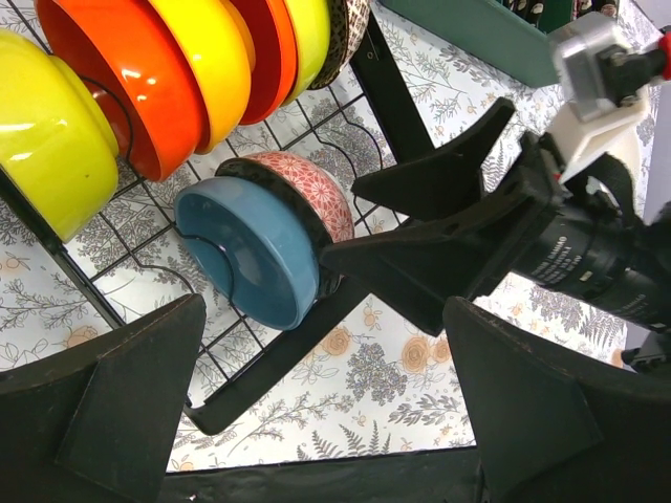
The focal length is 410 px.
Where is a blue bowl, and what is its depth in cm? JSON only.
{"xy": [234, 214], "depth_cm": 22.7}
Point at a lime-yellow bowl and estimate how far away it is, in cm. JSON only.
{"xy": [59, 149], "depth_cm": 18.0}
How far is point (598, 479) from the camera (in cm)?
6.8
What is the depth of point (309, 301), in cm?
25.5
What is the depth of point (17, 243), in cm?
26.7
